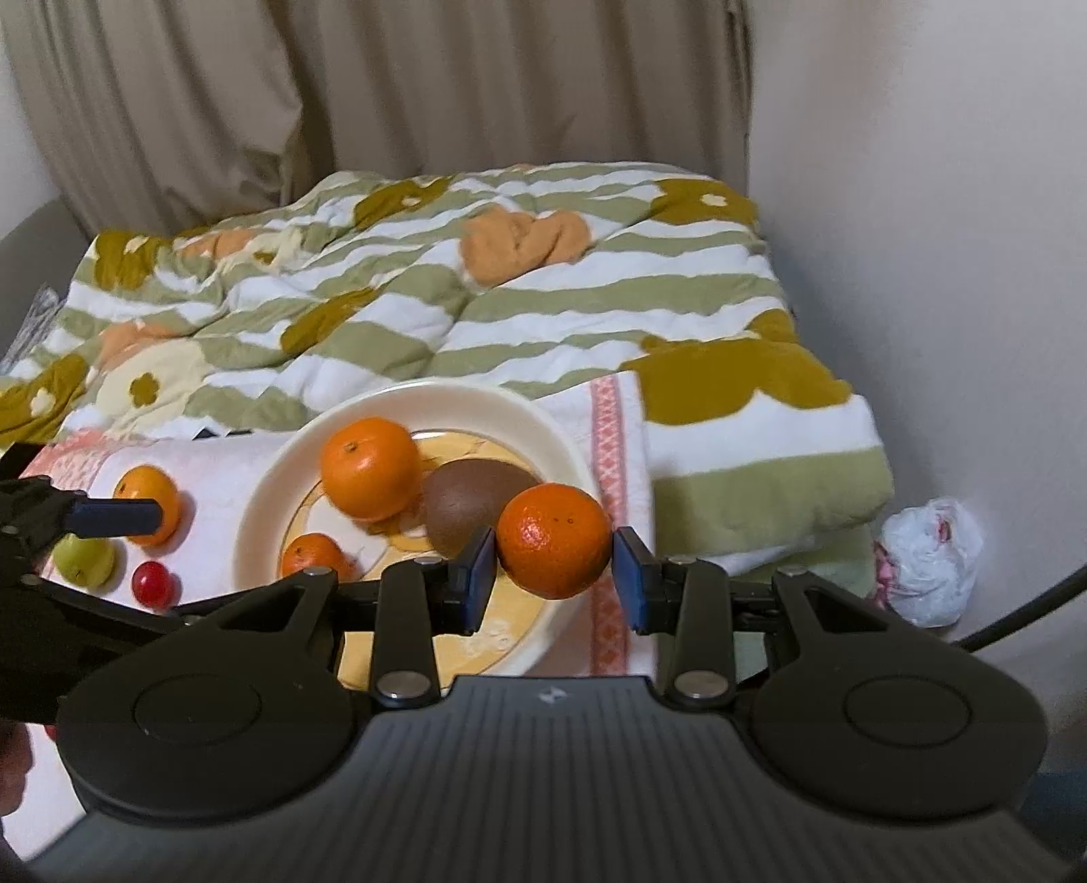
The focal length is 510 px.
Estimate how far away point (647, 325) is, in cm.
64.7
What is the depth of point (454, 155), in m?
1.24
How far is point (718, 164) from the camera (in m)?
1.15
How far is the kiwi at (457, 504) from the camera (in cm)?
24.8
